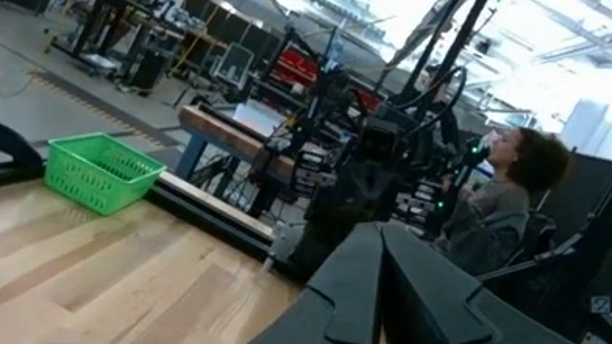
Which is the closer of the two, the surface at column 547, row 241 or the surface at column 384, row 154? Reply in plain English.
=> The surface at column 384, row 154 sits closer.
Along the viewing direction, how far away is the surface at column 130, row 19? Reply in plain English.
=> Looks like 5.26 metres.
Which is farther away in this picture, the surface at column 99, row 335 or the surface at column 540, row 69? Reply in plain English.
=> It would be the surface at column 540, row 69.
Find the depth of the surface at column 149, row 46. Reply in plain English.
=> About 5.25 metres.
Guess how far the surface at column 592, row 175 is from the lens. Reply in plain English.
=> The camera is 3.63 metres from the surface at column 592, row 175.
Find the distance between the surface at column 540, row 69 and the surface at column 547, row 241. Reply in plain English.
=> roughly 3.07 metres
